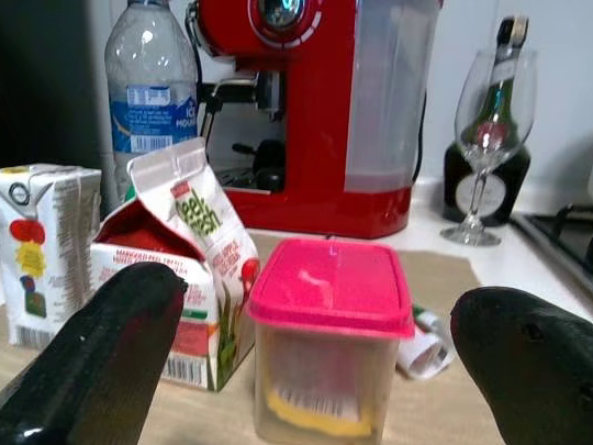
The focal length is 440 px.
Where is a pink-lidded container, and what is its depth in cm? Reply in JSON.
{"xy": [329, 342], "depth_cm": 15.9}
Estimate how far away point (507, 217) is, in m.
0.530
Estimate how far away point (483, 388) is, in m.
0.091
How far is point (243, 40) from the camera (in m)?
0.433
